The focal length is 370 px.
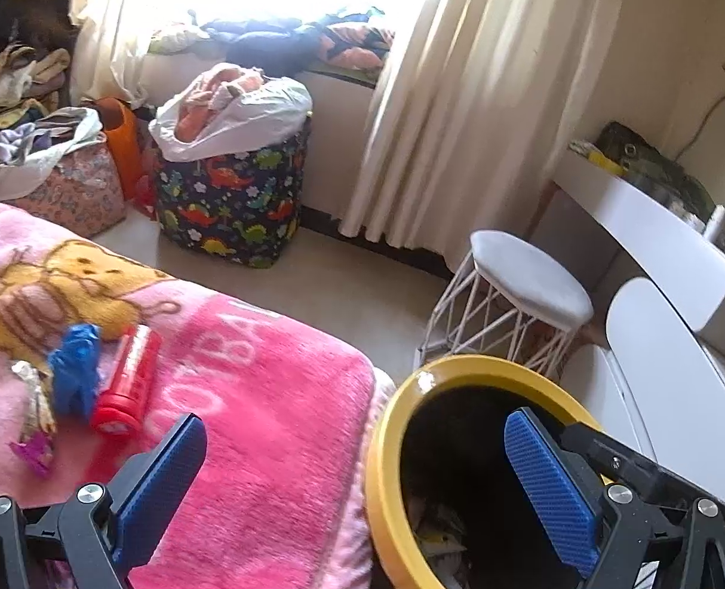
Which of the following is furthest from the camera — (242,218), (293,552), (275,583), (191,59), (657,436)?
(191,59)

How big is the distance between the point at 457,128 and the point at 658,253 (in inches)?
30.06

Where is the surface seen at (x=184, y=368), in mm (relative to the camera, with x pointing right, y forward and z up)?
(-137, 256, -55)

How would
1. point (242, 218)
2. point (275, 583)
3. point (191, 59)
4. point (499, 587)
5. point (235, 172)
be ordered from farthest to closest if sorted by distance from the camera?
point (191, 59)
point (242, 218)
point (235, 172)
point (499, 587)
point (275, 583)

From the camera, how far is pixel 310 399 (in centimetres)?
27.0

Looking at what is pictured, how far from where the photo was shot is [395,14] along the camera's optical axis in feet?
3.71

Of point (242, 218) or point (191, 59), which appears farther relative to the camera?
point (191, 59)

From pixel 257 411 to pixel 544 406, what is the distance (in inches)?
10.80

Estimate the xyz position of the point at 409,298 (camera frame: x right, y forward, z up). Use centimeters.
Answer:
(17.2, 134.8, -1.3)

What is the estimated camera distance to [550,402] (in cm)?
32.4

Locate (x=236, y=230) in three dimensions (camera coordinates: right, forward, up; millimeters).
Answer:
(-390, 1087, 201)

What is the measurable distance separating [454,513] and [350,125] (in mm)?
1228

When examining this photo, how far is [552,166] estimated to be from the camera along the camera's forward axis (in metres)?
1.13

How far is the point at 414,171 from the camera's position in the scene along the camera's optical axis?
1.19m

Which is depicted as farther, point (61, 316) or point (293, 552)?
point (61, 316)

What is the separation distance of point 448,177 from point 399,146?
0.713ft

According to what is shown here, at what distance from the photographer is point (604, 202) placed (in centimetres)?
83.1

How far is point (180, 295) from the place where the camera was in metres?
0.30

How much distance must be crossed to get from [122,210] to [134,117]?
0.41 m

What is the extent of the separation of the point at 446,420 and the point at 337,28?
1376 millimetres

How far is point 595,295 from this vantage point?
1.33 m

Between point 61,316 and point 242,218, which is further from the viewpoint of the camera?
point 242,218

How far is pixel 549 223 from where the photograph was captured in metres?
1.27
